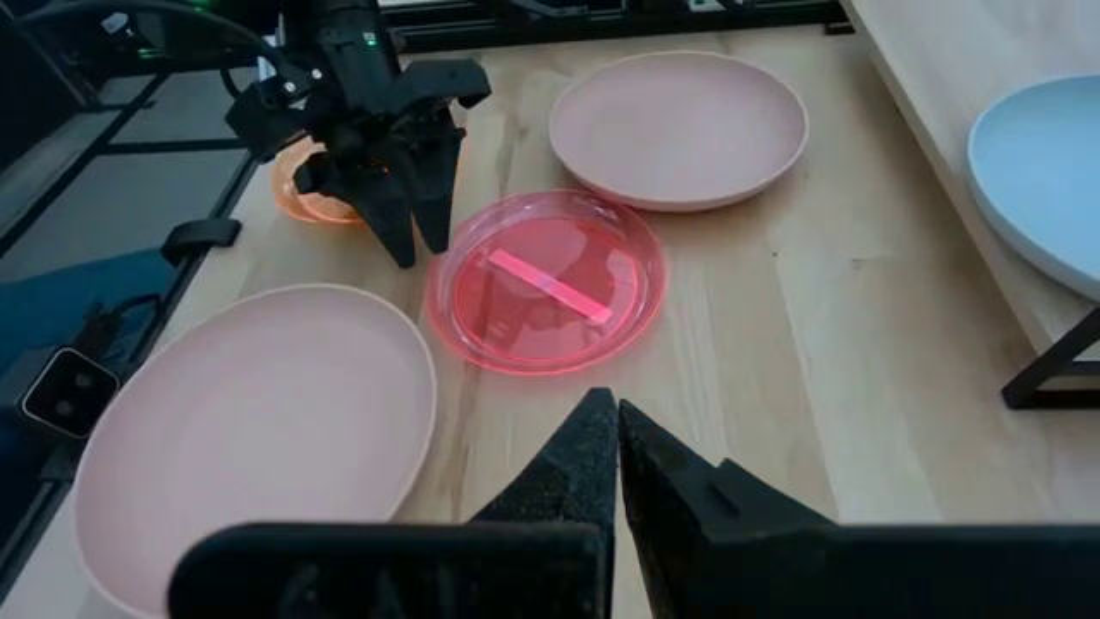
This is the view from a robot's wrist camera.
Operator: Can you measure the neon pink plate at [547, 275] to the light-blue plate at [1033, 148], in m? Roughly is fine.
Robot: about 0.29 m
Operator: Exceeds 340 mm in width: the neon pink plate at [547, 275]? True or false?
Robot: false
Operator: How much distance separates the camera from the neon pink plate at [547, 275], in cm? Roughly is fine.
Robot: about 37 cm
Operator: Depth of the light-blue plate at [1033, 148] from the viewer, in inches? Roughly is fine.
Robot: about 12 in
